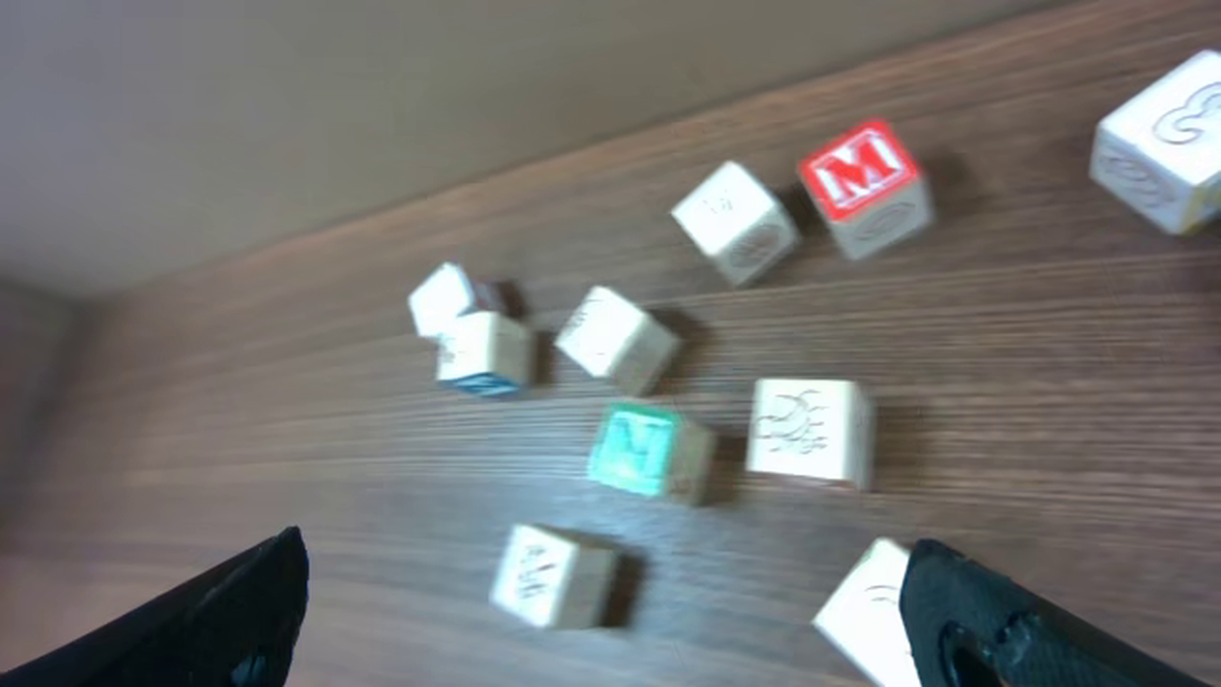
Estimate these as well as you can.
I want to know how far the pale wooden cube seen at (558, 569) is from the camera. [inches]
8.8in

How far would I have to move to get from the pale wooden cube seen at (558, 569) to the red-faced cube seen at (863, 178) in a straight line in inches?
6.9in

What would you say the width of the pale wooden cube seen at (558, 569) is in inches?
1.7in

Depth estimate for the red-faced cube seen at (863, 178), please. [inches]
8.3in

